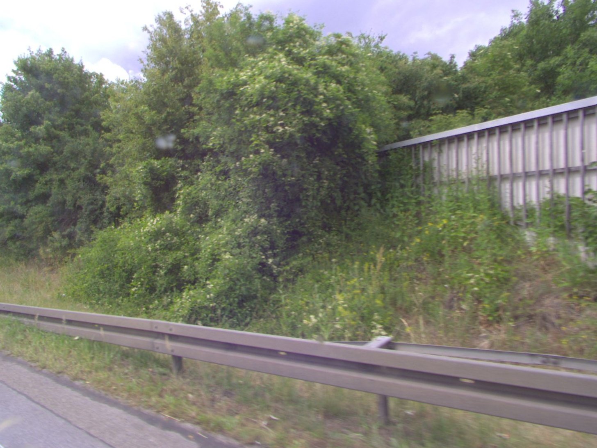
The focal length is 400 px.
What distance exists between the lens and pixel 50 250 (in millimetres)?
13168

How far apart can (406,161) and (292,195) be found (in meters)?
2.51

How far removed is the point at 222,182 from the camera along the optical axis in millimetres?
9687

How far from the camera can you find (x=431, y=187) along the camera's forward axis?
798 centimetres

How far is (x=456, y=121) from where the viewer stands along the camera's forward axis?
26.9 ft

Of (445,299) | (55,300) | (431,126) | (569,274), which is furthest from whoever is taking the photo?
(431,126)

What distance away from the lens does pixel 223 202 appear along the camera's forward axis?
8393mm

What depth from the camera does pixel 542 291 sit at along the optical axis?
5.71m

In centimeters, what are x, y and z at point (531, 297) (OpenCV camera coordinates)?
(308, 94, 566)

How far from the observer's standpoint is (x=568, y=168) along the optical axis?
20.2 feet

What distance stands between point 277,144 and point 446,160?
130 inches

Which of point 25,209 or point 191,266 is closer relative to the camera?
point 191,266

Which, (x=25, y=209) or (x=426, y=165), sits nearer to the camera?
(x=426, y=165)

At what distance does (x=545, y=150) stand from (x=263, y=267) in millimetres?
5199

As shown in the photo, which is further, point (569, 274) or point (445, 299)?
point (445, 299)

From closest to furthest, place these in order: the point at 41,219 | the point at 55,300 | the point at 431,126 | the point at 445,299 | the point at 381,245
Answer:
1. the point at 445,299
2. the point at 381,245
3. the point at 55,300
4. the point at 431,126
5. the point at 41,219

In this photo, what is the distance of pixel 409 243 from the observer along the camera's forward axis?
24.1ft

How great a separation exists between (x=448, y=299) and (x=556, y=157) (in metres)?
2.61

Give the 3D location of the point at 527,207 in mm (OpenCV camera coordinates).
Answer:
(3559, -252, 6657)

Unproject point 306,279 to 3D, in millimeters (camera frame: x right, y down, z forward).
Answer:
(129, 990, 7485)

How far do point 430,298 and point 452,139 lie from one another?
3.23 metres

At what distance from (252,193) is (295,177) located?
119 cm

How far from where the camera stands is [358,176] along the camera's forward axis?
10.0 meters
